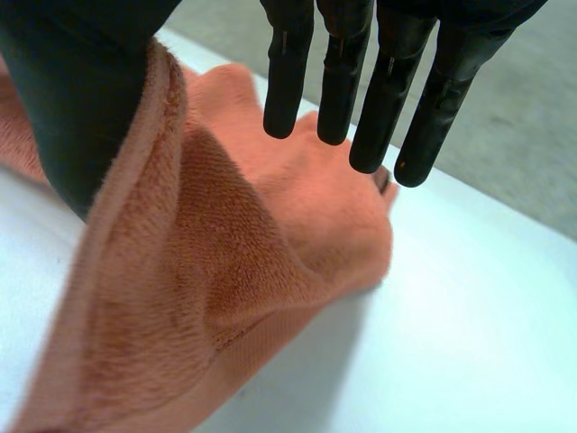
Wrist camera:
Seen from the camera, the surface at (x=508, y=59) lies at a depth of fifty-one centimetres.
Of the surface at (x=558, y=329) and the surface at (x=311, y=50), the more remote from the camera is the surface at (x=311, y=50).
Of the surface at (x=519, y=372) and the surface at (x=477, y=183), the shallower in depth is the surface at (x=519, y=372).
In this image, the depth of the surface at (x=416, y=259) is roughly thirty-nine centimetres.
Seen from the camera, the surface at (x=511, y=307) lies at a depth of thirty-nine centimetres.
The surface at (x=511, y=307) and the surface at (x=311, y=50) are forty-nine centimetres apart.
The surface at (x=558, y=329) and the surface at (x=477, y=183) are twenty-six centimetres apart.
